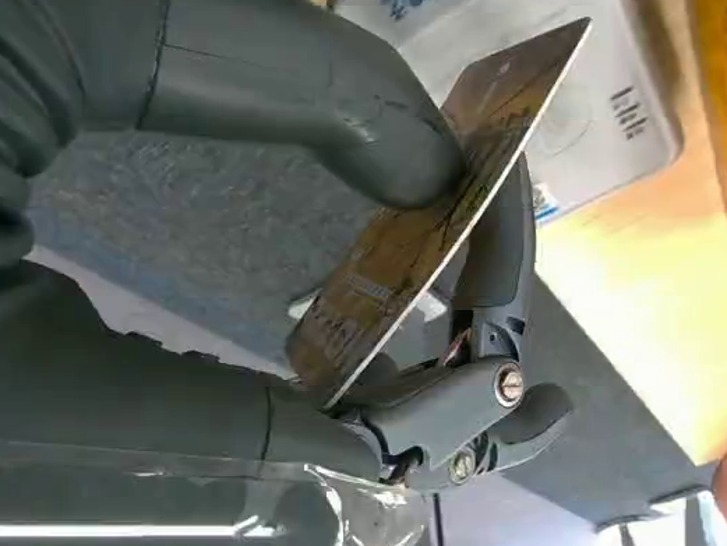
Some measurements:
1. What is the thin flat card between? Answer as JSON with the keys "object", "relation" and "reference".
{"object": "thin flat card", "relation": "between", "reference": "the fingers of the robot hand"}
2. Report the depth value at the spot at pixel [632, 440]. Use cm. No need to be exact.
249
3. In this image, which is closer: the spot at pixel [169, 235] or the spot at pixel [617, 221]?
spot at pixel [617, 221]
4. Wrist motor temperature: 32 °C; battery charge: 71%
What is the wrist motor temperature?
The wrist motor temperature is 32 °C.
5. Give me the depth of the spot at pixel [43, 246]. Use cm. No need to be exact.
138
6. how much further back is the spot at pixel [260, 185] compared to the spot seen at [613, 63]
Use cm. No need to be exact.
108
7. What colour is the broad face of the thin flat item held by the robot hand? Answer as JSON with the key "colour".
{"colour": "brown"}
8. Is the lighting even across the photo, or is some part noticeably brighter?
The lighting is uneven, with a very bright patch on the surface at the right.
